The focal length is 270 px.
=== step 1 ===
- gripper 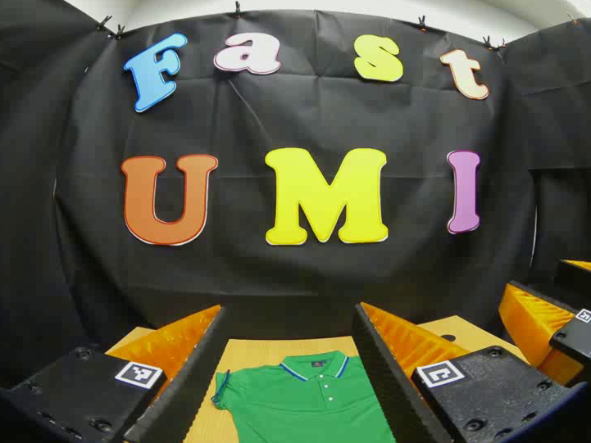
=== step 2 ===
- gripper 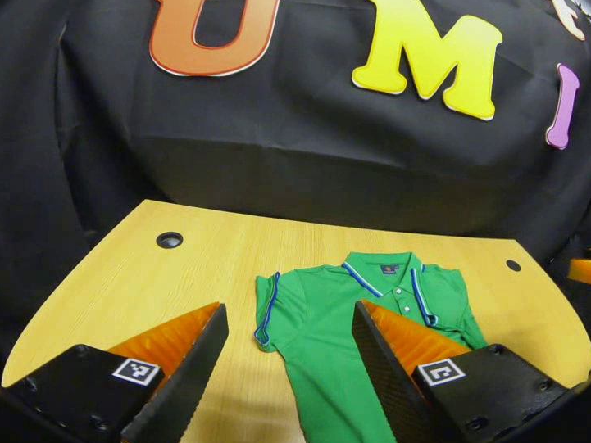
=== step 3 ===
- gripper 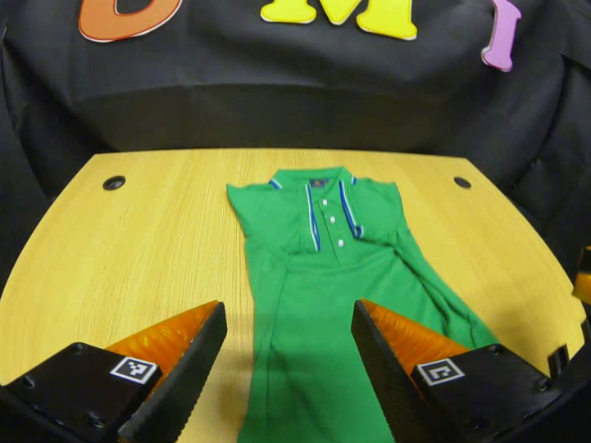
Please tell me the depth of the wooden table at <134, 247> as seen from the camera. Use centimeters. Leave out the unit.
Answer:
33.8
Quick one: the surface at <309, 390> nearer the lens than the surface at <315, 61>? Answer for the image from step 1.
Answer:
Yes.
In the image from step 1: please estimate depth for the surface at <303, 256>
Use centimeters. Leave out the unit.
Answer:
69.2
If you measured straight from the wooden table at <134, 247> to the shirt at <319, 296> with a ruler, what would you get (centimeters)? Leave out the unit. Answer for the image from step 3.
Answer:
27.5
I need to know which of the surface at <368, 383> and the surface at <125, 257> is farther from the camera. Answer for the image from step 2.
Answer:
surface at <125, 257>
